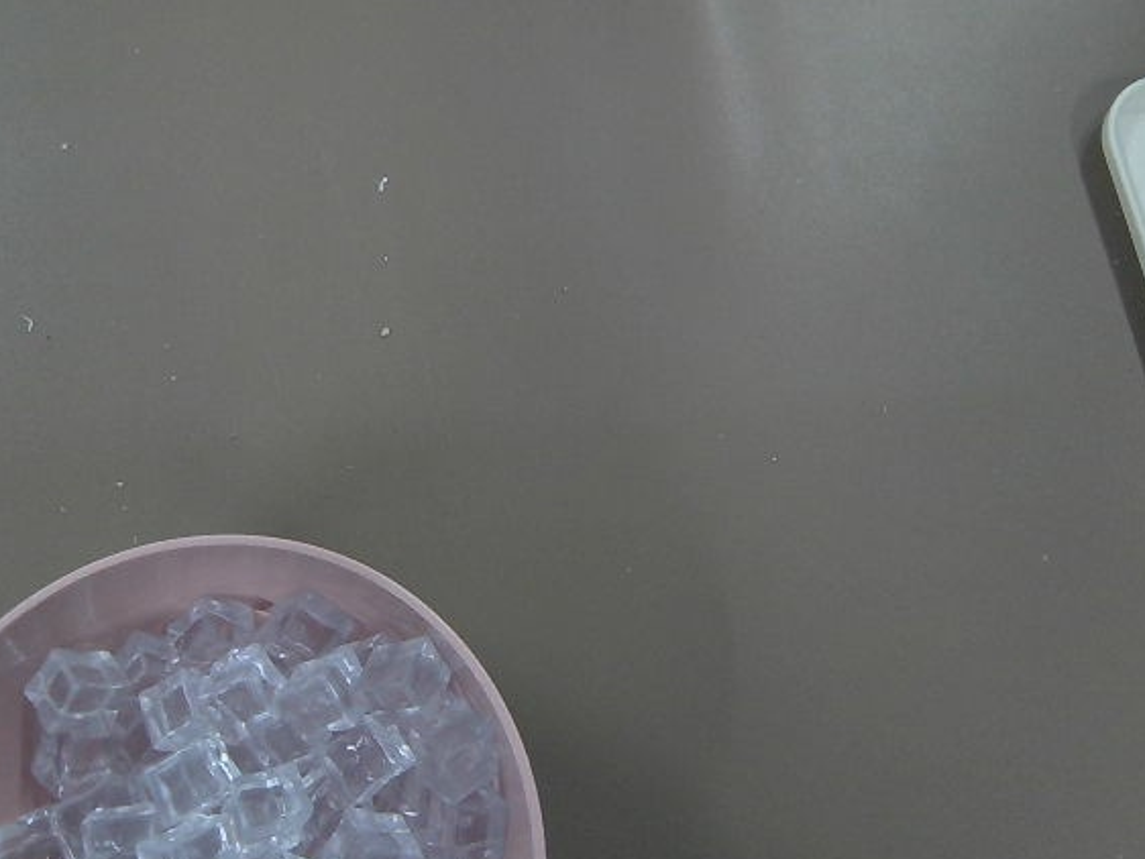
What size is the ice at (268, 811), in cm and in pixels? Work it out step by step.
Physical size ≈ 2.6 cm
Edge pixels: (227, 822), (308, 801)
Size in the image = √((308 - 227)² + (822 - 801)²) = 84 px
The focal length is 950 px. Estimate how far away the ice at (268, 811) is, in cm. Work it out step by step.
Distance = focal length × physical size / size in the image = 950 × 2.6 / 84 = 29.4 cm
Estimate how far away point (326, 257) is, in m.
0.422
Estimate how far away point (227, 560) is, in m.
0.313
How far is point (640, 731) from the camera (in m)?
0.376
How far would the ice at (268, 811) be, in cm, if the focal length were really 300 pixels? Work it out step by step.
Distance = focal length × physical size / size in the image = 300 × 2.6 / 84 = 9.3 cm
